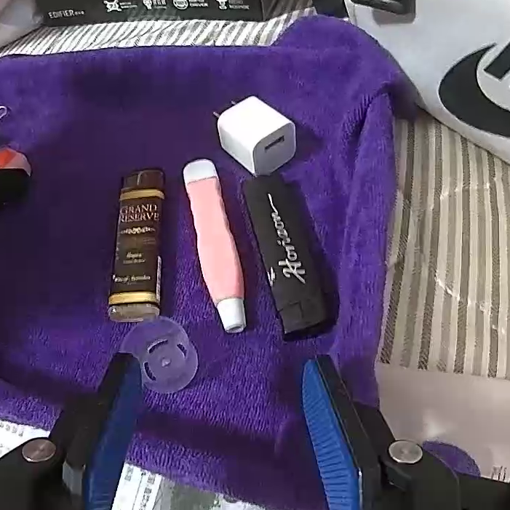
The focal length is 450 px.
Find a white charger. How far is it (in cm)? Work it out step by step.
Position in the image: (255, 132)
Edges: (226, 110), (288, 161)
Apparent size = sqrt((288 - 226)**2 + (161 - 110)**2) = 80 px
Physical size ~ 4.0 cm
Depth = focal length * physical size / apparent size = 450 * 4.0 / 80 = 22.5 cm
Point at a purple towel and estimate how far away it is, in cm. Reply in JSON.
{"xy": [13, 333], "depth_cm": 19.9}
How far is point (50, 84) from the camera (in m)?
0.276
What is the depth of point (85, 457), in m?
0.073
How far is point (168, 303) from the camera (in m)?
0.194
